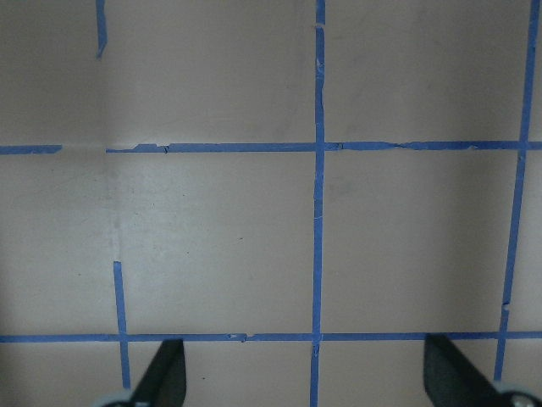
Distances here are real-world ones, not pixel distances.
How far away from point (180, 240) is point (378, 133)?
26.8cm

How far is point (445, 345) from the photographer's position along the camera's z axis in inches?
5.21

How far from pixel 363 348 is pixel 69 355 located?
38.2cm

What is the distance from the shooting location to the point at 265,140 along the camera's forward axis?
0.461 metres

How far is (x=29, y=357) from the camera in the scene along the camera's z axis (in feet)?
1.675

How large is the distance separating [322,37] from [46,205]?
380 millimetres

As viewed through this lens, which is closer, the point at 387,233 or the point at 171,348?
the point at 171,348

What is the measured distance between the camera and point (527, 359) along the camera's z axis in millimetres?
509

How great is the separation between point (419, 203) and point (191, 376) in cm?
36.3

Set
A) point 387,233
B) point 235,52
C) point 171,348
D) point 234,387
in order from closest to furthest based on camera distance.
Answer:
point 171,348 → point 235,52 → point 387,233 → point 234,387

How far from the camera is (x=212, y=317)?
0.500 meters

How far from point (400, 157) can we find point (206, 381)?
377 mm

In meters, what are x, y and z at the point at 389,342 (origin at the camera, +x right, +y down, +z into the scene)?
(0.149, 0.179, 0.506)

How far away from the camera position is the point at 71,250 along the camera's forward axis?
0.485 metres

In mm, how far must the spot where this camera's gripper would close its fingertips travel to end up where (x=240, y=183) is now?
324

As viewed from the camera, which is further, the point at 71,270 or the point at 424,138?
the point at 71,270

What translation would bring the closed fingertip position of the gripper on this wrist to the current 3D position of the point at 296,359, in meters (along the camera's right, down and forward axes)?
(0.019, 0.145, 0.350)

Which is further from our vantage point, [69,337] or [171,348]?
[69,337]

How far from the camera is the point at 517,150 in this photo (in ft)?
1.514

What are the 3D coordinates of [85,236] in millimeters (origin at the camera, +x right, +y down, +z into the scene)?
(-228, 41, 482)

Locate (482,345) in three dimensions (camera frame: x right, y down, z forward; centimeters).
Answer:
(27.0, 18.3, 50.6)

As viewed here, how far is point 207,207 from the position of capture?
47.5 centimetres

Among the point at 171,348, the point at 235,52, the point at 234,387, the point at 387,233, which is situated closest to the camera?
the point at 171,348

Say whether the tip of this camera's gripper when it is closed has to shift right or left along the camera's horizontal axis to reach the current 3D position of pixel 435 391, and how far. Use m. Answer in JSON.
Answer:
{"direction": "right", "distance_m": 0.044}

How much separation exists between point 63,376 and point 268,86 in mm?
455

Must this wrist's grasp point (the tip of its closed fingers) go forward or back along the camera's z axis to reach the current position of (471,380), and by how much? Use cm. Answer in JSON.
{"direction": "back", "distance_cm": 4.8}

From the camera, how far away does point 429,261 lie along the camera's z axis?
0.486 m
